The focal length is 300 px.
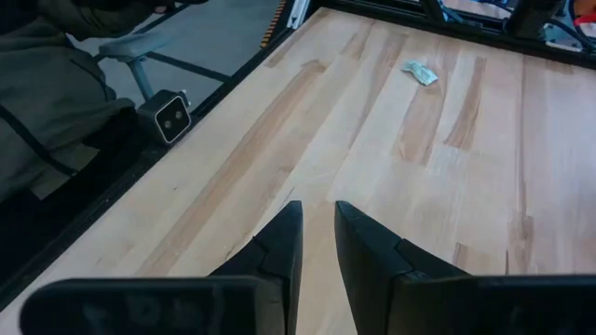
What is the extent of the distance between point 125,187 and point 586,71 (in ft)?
2.23

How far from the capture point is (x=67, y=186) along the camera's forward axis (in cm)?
48.9

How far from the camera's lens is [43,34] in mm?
549

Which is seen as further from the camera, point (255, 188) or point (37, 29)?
point (37, 29)

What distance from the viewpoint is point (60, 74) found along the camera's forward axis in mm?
547

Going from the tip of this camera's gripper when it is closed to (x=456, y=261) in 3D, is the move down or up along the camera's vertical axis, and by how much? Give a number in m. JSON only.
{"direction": "down", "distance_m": 0.067}

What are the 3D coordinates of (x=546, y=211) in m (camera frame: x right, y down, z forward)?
(0.256, 0.046, 0.307)

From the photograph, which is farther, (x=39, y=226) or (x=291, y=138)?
(x=39, y=226)

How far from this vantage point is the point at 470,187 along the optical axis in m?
0.33

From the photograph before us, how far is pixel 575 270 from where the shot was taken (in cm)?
26.9

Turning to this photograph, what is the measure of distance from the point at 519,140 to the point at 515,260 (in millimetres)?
172

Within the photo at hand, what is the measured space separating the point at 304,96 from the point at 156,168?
21.3cm

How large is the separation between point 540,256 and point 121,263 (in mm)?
380

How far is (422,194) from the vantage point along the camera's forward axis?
0.32m

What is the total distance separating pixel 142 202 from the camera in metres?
0.31

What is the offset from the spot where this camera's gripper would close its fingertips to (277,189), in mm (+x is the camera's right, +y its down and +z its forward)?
(-29, 5, 212)

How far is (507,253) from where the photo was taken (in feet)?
0.91

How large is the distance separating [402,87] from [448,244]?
244mm

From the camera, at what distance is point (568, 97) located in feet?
1.42

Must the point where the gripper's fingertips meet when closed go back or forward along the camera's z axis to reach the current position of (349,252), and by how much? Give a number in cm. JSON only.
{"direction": "back", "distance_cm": 2.2}

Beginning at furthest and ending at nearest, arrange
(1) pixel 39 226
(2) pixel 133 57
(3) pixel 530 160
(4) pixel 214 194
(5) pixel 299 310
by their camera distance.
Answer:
(2) pixel 133 57
(1) pixel 39 226
(3) pixel 530 160
(4) pixel 214 194
(5) pixel 299 310

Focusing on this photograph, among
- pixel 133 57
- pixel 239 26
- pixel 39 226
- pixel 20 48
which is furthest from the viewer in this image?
pixel 239 26

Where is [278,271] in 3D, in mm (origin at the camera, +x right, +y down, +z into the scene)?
(-3, 21, 61)

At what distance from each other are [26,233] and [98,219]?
0.807 feet

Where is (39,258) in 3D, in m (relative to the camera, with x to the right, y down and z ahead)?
(-0.227, 0.081, 0.266)

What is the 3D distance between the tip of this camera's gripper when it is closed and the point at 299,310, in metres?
0.17

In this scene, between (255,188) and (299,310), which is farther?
(255,188)
